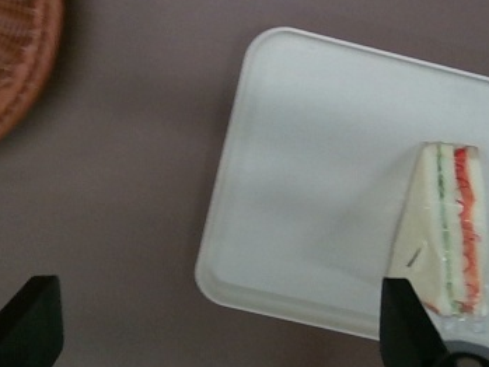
how far apart the sandwich at (450, 222) and the cream tray at (306, 172)
Answer in centimetres. Just the number.
12.9
The sandwich, length end to end (centimetres)? Just the number.
14.4
How far is the cream tray from where the picture was taken (centimetres)? Just the number.
48.9
